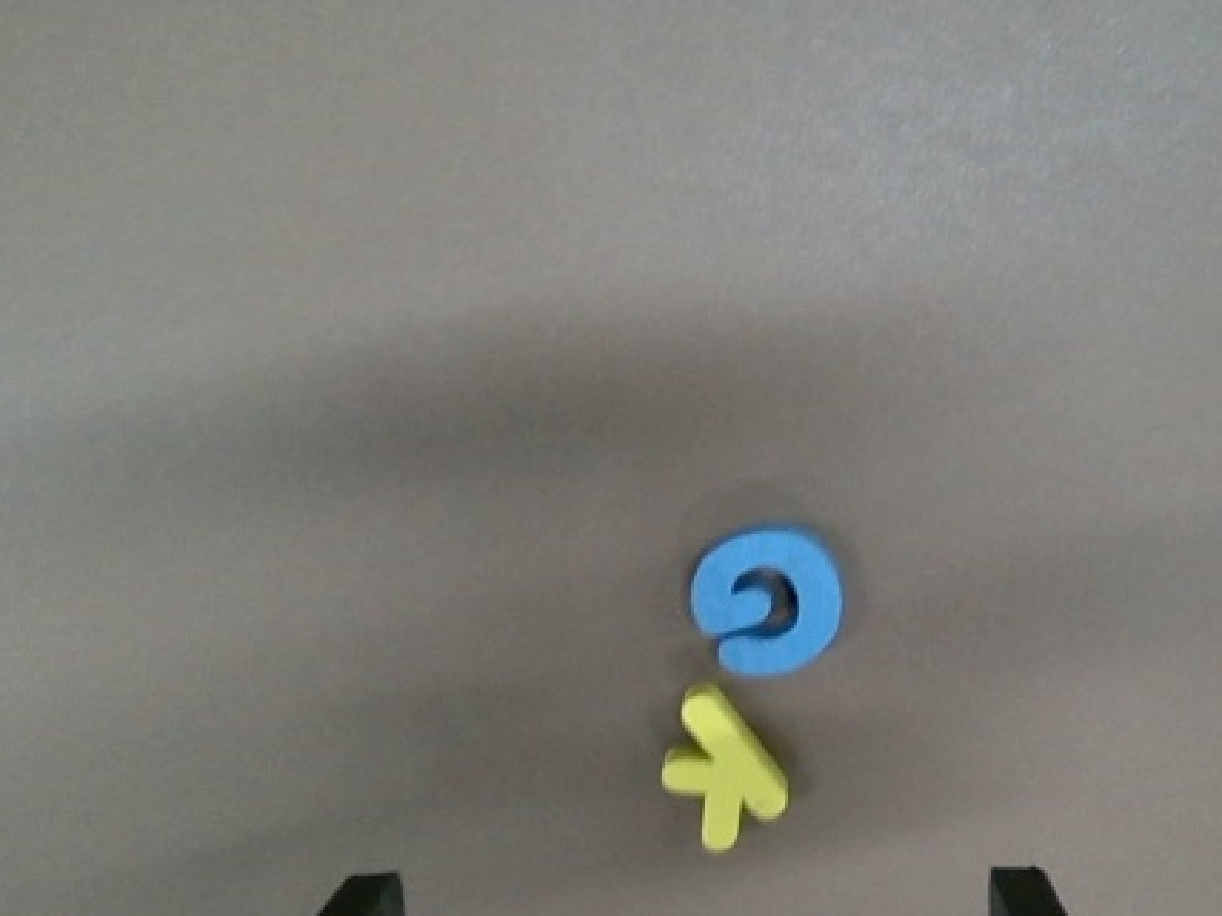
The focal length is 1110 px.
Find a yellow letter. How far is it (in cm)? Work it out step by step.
Location: (723, 769)
Opposite edges: (672, 794), (758, 737)
Size in the image = √((758 − 672)² + (794 − 737)²) = 103 px
Real size ≈ 2.3 cm
Depth = focal length × real size ÷ size in the image = 1110 × 2.3 ÷ 103 = 24.8 cm
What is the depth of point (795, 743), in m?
0.245
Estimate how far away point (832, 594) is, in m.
0.230
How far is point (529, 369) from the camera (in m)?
0.228
